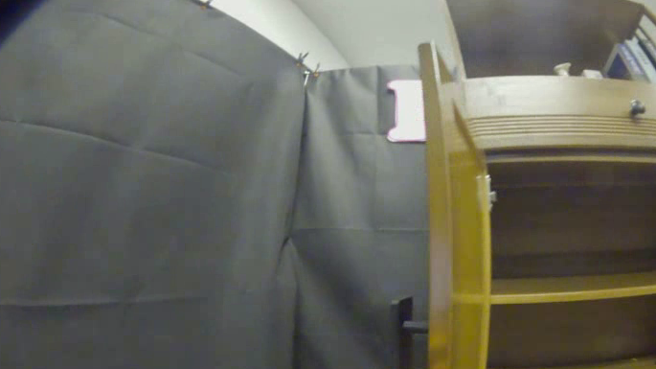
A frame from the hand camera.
Q1. Tell me if the point at column 253, row 43 is beyond 2000 mm from the camera.
A1. No.

Q2. Does the point at column 306, row 25 sit beyond the 1000 mm mark from the camera?
A2. Yes.

Q3. How far away from the viewer does the point at column 335, row 14 sit in millimeters?
A3. 2279 mm.

Q4. Report the depth value at the point at column 188, row 332. Answer in millimeters.
A4. 632 mm.

Q5. As seen in the photo, which lies farther from the camera: the point at column 420, row 36 or the point at column 407, row 237?
A5. The point at column 420, row 36.

Q6. Where along the depth axis is the point at column 393, row 221, counting from the camera in millimeters?
A6. 954 mm.

Q7. How far off is the point at column 420, row 36 from the point at column 188, row 332 in millimeters?
A7. 2785 mm.

